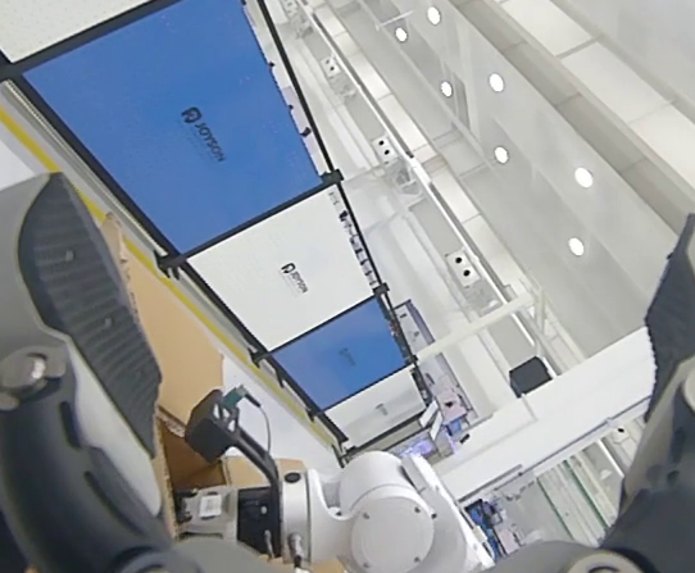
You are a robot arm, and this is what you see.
> Compare the depth of the spot at (448,86) and the spot at (194,560); which is closer to the camera?
spot at (194,560)
> Which sits in front relative to the camera, the spot at (160,53) or the spot at (98,419)?
spot at (98,419)
> Please determine whether the spot at (236,212) is closer to the camera than the spot at (619,391). (Y/N)
Y
> What is the depth value of the spot at (142,48)? Use m. Just the number.
2.44
